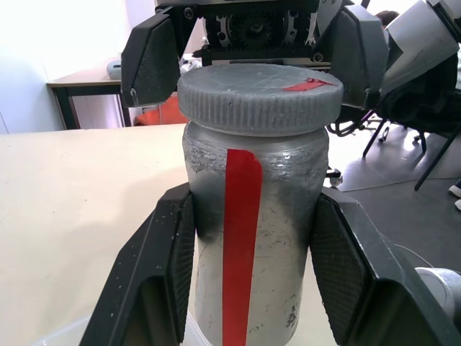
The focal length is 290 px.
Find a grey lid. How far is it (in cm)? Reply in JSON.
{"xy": [240, 99], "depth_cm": 6.5}
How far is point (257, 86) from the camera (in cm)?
7.1
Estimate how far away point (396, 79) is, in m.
0.304
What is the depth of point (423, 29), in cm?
27.0
